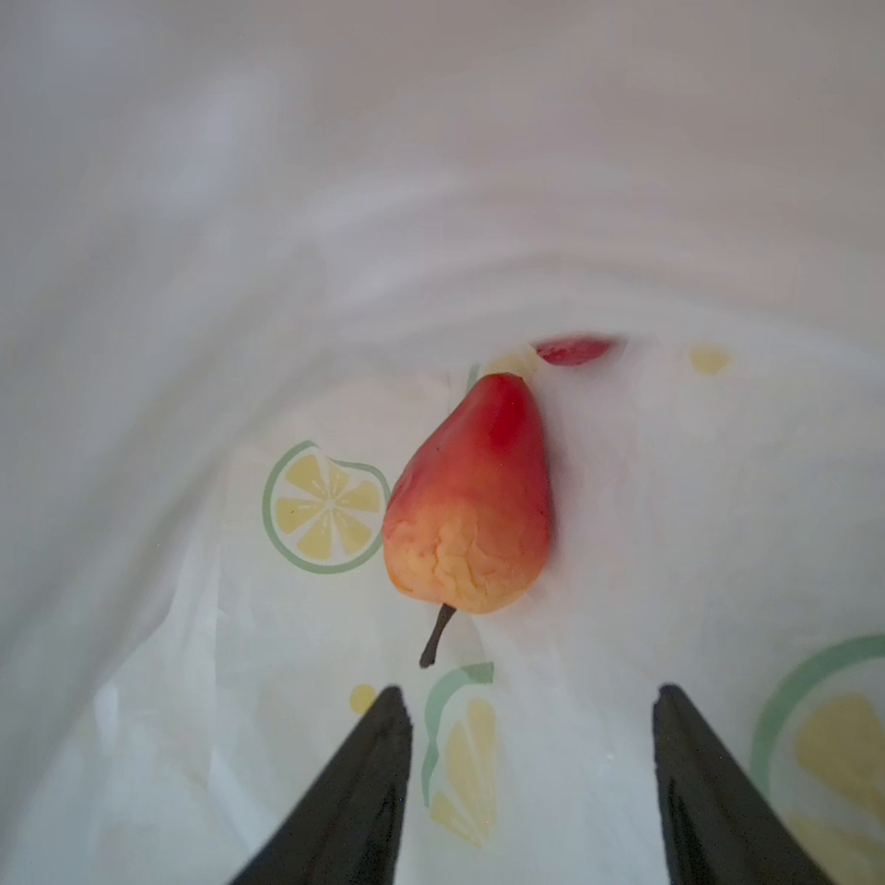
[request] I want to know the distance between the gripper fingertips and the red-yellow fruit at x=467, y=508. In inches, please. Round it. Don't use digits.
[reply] two inches
